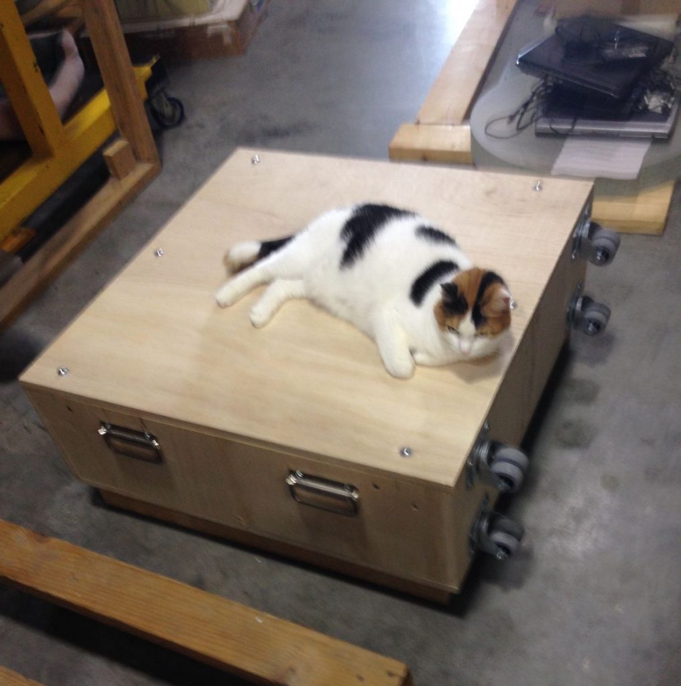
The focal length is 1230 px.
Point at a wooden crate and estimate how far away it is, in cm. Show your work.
Position in the image: (310, 372)
Edge pixels: (50, 430), (565, 315)
Size in the image = √((565 - 50)² + (430 - 315)²) = 528 px
Actual size ≈ 88.9 cm
Distance = focal length · actual size / size in the image = 1230 · 88.9 / 528 = 207.1 cm
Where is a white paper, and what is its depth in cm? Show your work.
Position in the image: (601, 157)
Edge pixels: (555, 161), (645, 155)
Size in the image = √((645 - 555)² + (161 - 155)²) = 90 px
Actual size ≈ 20.3 cm
Distance = focal length · actual size / size in the image = 1230 · 20.3 / 90 = 277.4 cm
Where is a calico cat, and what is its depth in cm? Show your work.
Position in the image: (380, 284)
Edge pixels: (232, 249), (510, 317)
Size in the image = √((510 - 232)² + (317 - 249)²) = 286 px
Actual size ≈ 47.3 cm
Distance = focal length · actual size / size in the image = 1230 · 47.3 / 286 = 203.4 cm
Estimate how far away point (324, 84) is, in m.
3.619
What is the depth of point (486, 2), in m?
3.631
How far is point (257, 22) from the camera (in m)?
4.054
